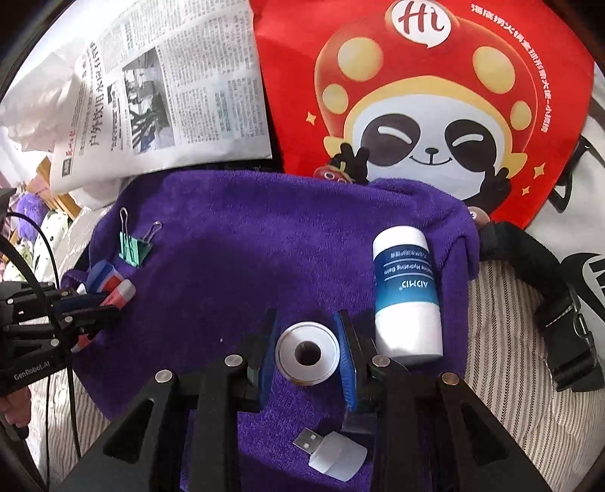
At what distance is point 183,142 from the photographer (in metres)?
0.17

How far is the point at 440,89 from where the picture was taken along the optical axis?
9.0cm

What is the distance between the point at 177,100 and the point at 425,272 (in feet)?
0.73

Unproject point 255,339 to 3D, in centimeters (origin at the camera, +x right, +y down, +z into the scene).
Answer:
(-2.1, 3.4, 9.0)

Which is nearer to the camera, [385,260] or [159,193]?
[385,260]

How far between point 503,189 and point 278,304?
0.18 meters

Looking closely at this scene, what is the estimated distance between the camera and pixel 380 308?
0.11 metres

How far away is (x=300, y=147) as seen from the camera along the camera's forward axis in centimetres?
16.1

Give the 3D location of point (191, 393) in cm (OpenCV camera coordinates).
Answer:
(-4.0, 4.7, 6.4)

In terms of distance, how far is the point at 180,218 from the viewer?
20.4 centimetres

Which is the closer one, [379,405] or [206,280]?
[379,405]

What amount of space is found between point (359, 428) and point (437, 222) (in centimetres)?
12.6

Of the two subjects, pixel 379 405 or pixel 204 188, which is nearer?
pixel 379 405

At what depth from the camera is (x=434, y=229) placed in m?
0.13

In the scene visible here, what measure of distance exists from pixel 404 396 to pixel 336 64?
6.38 inches

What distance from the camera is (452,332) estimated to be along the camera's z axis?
0.10m

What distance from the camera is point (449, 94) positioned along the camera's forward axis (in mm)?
90

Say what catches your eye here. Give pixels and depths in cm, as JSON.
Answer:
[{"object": "white tape roll", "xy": [307, 353], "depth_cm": 10.2}, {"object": "white-and-blue balm bottle", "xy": [407, 295], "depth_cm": 10.5}, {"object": "small white USB light", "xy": [333, 451], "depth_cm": 7.9}]
